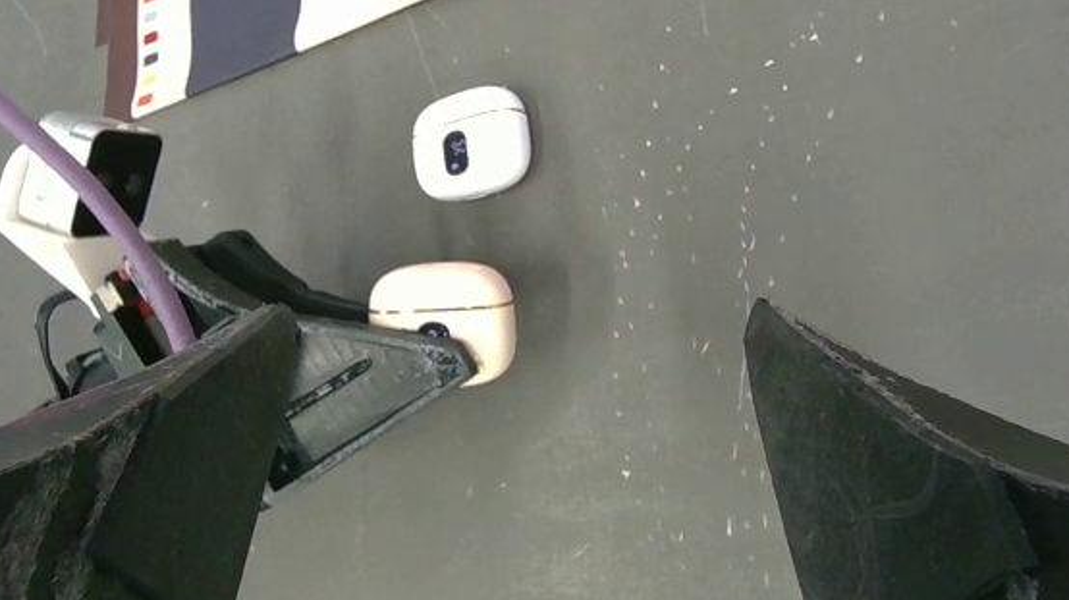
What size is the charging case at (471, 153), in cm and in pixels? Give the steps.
True span ~ 4.6 cm
Opposite edges: (471, 89), (471, 199)
Apparent span = 199 - 89 = 110 px
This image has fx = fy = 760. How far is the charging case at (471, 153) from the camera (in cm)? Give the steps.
Depth = focal length * true span / apparent span = 760 * 4.6 / 110 = 31.8 cm
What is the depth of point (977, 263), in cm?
23.5
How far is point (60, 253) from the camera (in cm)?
25.7
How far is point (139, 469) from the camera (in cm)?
8.9
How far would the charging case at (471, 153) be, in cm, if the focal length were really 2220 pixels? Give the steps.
Depth = focal length * true span / apparent span = 2220 * 4.6 / 110 = 92.8 cm
